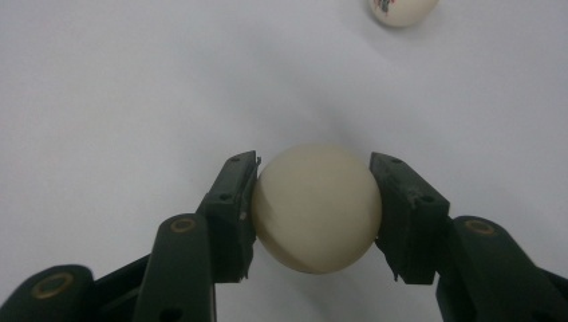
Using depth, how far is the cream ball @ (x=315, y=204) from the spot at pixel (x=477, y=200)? About 5.1 in
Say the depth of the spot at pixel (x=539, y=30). About 7.4 in
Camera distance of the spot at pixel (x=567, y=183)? About 6.5 in
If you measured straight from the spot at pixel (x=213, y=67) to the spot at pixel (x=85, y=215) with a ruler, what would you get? About 4.1 in
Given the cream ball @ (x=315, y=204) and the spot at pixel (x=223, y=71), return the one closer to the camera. The cream ball @ (x=315, y=204)
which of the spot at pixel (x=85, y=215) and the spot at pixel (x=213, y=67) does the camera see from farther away The spot at pixel (x=213, y=67)
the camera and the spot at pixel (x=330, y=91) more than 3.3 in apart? Yes
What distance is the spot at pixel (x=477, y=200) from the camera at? About 6.3 in
